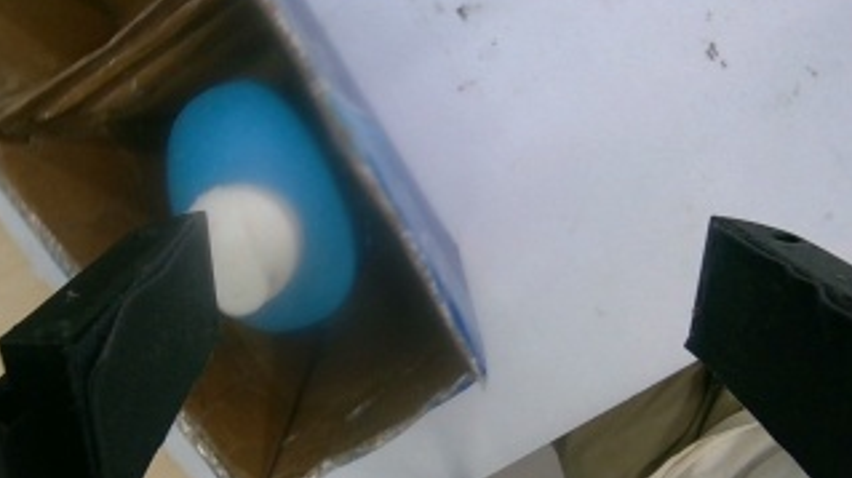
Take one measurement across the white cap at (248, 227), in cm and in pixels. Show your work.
Real size ≈ 3.2 cm
Edges: (237, 184), (268, 300)
Size in the image = sqrt((268 - 237)^2 + (300 - 184)^2) = 120 px
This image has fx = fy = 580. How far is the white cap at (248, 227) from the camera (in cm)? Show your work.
Depth = focal length * real size / size in the image = 580 * 3.2 / 120 = 15.5 cm
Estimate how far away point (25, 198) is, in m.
0.184
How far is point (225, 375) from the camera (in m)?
0.229
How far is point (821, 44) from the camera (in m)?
0.328
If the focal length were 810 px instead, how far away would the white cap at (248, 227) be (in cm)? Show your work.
Depth = focal length * real size / size in the image = 810 * 3.2 / 120 = 21.6 cm
